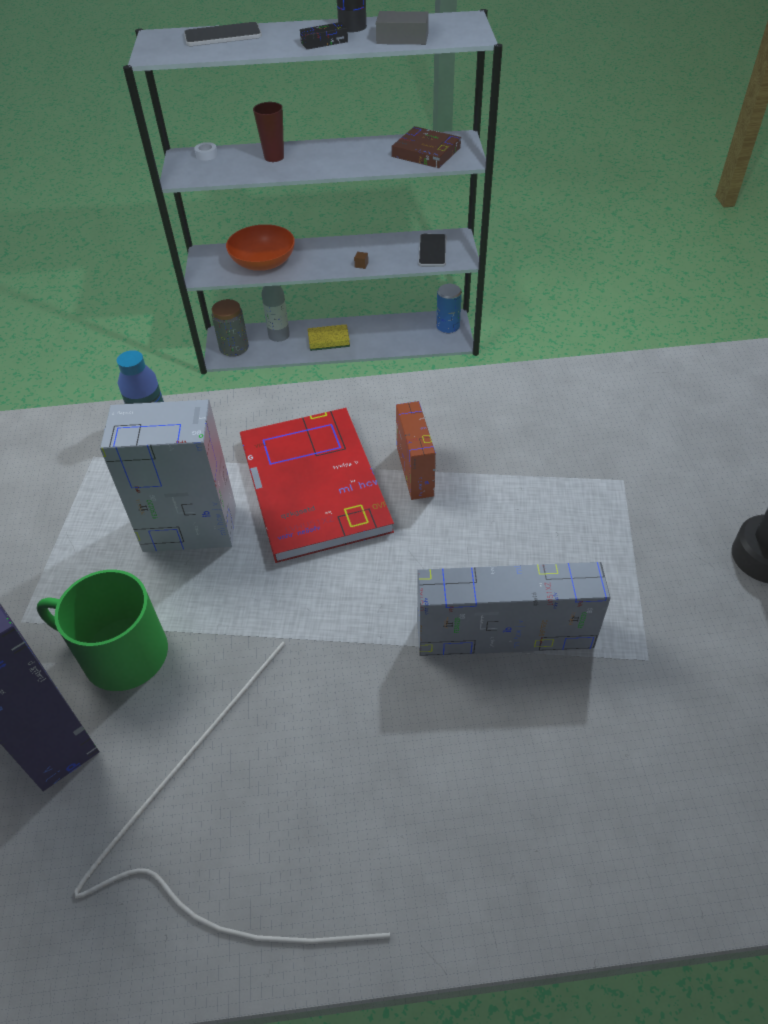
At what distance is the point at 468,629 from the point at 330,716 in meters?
0.153

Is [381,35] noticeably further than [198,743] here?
Yes

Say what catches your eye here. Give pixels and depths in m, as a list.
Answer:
- book (314, 485): 0.933 m

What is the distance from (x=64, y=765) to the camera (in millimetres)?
724

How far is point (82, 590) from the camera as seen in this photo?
78.0cm

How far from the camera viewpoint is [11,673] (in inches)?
24.12

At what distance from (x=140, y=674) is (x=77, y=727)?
0.088 meters

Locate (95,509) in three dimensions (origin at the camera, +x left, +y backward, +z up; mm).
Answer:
(332, -941, 3)

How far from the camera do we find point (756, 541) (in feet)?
2.761

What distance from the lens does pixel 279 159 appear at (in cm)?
187.8

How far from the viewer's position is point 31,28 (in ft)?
12.738

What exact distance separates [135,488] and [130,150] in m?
2.689

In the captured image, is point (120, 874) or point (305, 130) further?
point (305, 130)

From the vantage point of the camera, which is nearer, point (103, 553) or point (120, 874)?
point (120, 874)

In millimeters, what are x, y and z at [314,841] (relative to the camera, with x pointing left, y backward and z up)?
(59, -692, -279)

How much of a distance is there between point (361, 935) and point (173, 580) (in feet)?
1.327

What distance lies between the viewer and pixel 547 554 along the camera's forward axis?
0.881 metres

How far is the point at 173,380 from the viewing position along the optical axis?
219.1 cm
